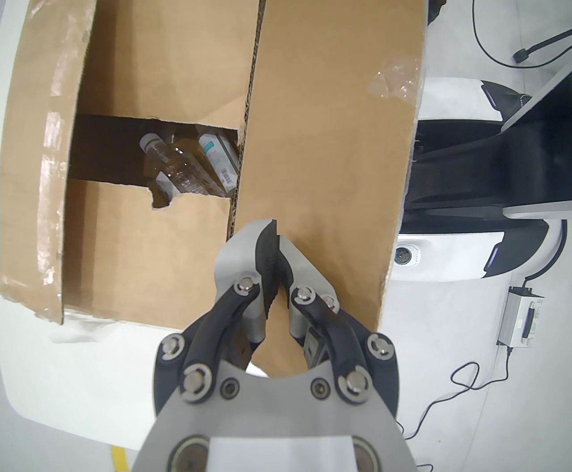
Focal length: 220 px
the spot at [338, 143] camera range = 6 inches
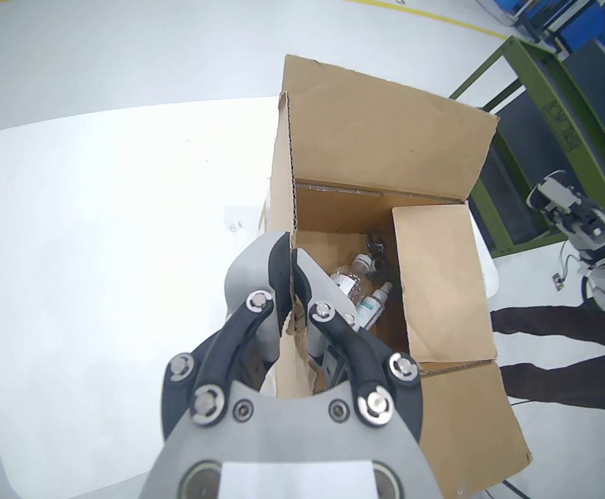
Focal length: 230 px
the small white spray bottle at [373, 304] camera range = 13 inches
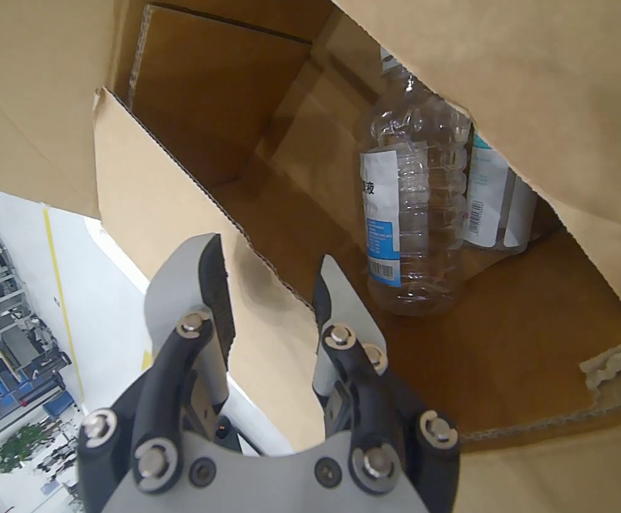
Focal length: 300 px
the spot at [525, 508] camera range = 4 inches
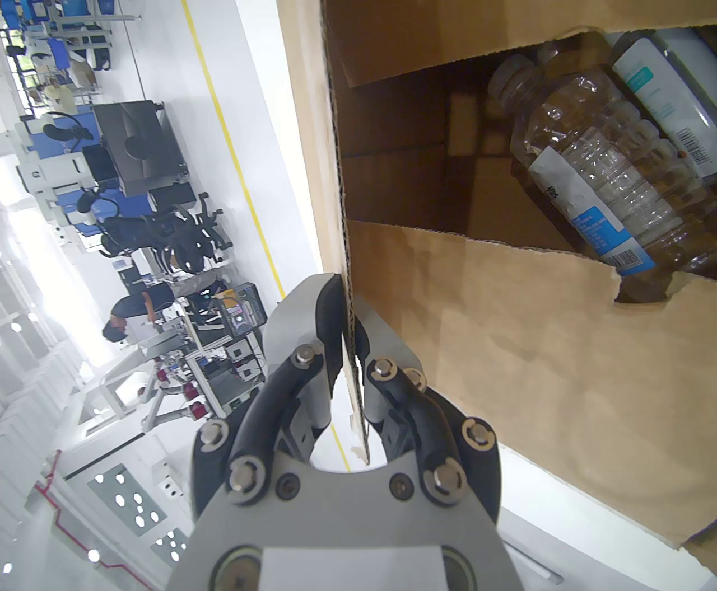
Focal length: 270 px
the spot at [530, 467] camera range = 12 inches
